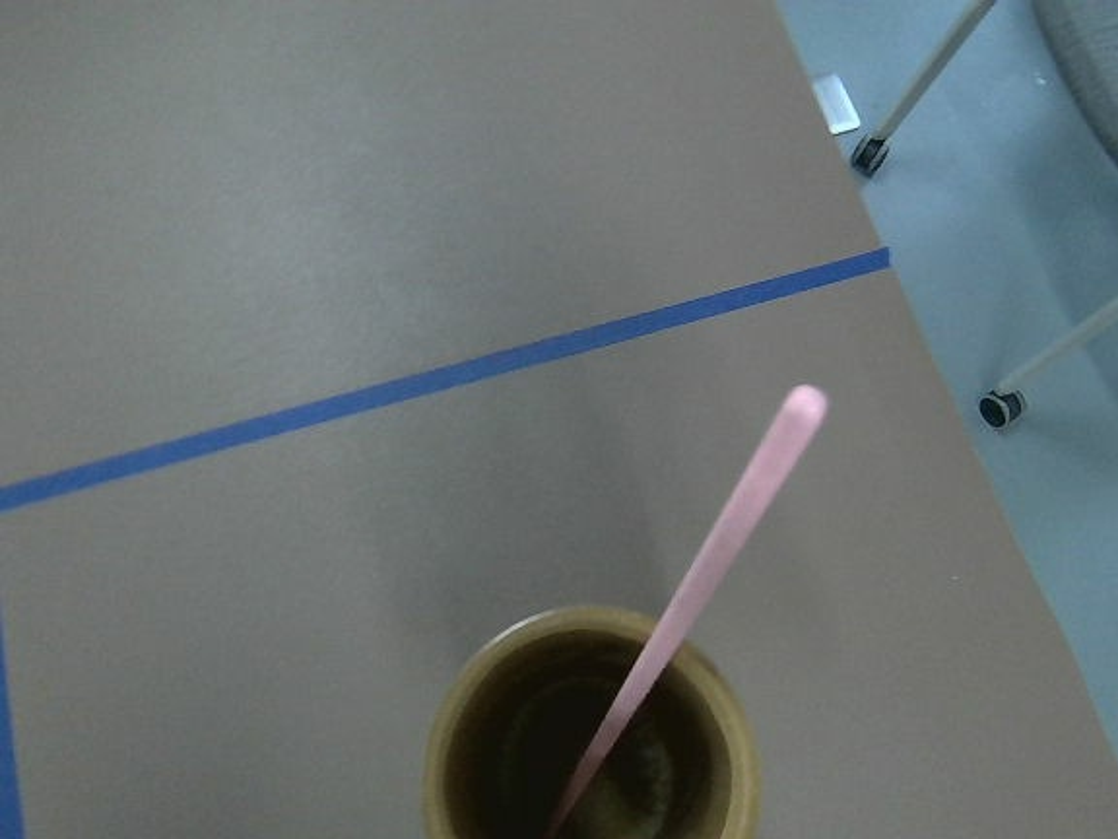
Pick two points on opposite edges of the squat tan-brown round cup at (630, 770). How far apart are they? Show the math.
Actual size ≈ 8.1 cm
Edges: (426, 770), (756, 770)
Size in pixels = 756 - 426 = 330 px
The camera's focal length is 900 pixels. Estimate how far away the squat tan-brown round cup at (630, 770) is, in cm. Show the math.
Distance = focal length × actual size / size in pixels = 900 × 8.1 / 330 = 22.1 cm
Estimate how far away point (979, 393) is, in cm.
131.5
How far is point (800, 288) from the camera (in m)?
0.409
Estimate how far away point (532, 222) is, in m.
0.412
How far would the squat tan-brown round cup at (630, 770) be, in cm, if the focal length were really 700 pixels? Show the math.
Distance = focal length × actual size / size in pixels = 700 × 8.1 / 330 = 17.2 cm
